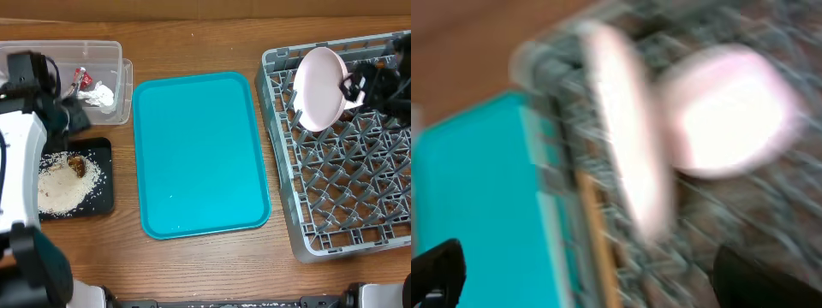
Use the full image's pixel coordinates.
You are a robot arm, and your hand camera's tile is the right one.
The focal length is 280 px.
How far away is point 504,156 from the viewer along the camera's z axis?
418 mm

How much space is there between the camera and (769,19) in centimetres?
30.4

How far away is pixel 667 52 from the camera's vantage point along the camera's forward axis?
335 mm

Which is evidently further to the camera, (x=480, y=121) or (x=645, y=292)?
(x=480, y=121)

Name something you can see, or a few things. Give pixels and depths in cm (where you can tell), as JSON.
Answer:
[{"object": "pale bowl", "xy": [731, 111], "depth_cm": 20.5}, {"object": "plate", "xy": [624, 137]}]

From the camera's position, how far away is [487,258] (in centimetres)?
41.0

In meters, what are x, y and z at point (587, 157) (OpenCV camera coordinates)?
(-0.037, 0.005, 0.354)

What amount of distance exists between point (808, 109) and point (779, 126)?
0.111 meters

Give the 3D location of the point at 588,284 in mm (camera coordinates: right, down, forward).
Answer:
(-30, 139, 294)

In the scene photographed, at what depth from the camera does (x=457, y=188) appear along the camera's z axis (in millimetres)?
444

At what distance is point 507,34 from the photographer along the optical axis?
1.455 feet

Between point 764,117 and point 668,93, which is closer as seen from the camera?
point 764,117

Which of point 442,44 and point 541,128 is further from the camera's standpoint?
point 442,44

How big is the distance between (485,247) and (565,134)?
0.760 ft

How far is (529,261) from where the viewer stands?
385mm

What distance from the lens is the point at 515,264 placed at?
39.2 centimetres

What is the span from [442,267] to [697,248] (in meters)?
0.278

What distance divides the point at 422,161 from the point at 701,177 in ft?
1.579
